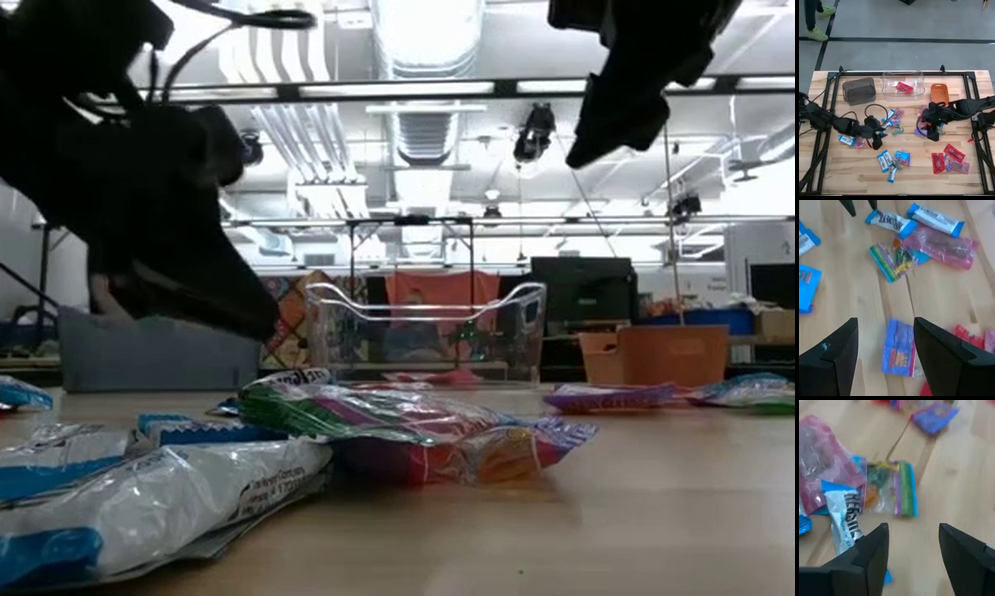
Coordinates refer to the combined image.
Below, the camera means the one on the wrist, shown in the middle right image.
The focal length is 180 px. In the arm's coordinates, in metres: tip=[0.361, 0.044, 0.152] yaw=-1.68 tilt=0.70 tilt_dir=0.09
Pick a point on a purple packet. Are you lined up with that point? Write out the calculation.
Purple packet: at (899, 347)
Spot straight below the gripper: (899, 344)
Offset right in the picture ≈ 0.000 m
Offset up in the picture ≈ -0.005 m
Picture right, in the arm's axes = (cos(yaw), sin(yaw)) = (cos(-1.68), sin(-1.68)) = (-0.109, -0.994)
Picture up, in the arm's axes = (-sin(yaw), cos(yaw)) = (0.994, -0.109)
Move = offset right * picture right + offset up * picture up = 0.000 * (-0.109, -0.994) + (-0.005) * (0.994, -0.109) = (-0.005, 0.001) m
Goal = tip + move = (0.361, 0.044) + (-0.005, 0.001) = (0.356, 0.045) m
Length of the move = sqrt((-0.005)^2 + 0.001^2) = 0.005 m
Lined up (within 0.02 m)? 0.005 < 0.02, so yes
